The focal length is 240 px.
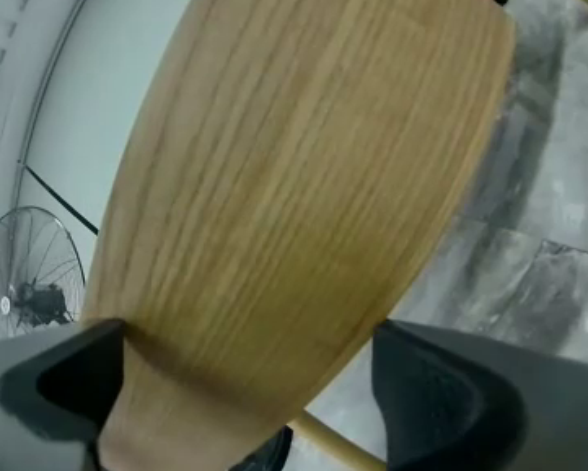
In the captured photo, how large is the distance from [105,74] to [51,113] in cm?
65.4

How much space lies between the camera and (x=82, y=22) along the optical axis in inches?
39.44

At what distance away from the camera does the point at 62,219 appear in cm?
133.4

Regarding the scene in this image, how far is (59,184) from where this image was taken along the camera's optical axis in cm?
127.7

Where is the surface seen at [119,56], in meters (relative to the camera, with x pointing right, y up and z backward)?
(-1.080, 1.155, -1.066)

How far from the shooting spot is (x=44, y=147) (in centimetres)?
122.7

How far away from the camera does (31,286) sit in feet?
2.082

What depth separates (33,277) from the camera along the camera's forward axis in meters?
0.654

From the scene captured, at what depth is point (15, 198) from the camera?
4.421ft

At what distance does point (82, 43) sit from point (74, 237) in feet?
4.949

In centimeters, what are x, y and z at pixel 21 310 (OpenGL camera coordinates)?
(-101.4, -34.1, -58.6)

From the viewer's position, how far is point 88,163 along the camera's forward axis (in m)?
1.227

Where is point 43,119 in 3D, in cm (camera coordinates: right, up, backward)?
(-197.0, 89.3, -118.2)

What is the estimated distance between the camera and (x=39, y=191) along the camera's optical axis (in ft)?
4.297
